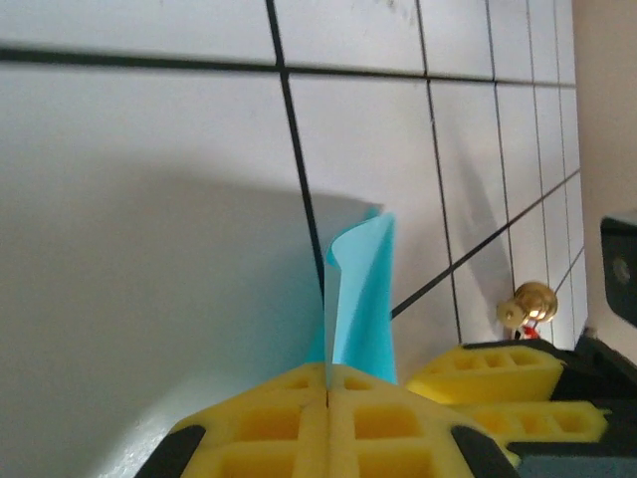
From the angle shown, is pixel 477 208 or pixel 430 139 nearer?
pixel 430 139

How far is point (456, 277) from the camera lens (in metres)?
0.220

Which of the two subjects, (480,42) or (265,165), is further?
(480,42)

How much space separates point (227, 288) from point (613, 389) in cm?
15.3

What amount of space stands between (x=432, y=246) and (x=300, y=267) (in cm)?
9.4

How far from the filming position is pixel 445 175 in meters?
0.209

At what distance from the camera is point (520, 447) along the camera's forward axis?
4.67 inches

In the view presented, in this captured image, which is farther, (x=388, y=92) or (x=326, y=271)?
(x=388, y=92)

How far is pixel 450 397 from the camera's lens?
16.1cm

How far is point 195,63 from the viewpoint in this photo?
0.335ft

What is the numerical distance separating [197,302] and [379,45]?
0.129 metres

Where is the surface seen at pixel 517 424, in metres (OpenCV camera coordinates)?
(0.067, 0.061, 0.130)

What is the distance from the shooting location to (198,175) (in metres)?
0.103

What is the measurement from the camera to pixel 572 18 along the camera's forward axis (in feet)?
1.498

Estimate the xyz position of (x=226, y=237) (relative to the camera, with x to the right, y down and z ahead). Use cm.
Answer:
(-2.5, -0.1, 10.9)

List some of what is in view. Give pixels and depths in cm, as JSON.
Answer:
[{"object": "plane", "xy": [360, 300], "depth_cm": 15.1}]

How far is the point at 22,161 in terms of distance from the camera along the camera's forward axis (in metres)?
0.075

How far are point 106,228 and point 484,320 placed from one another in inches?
9.07
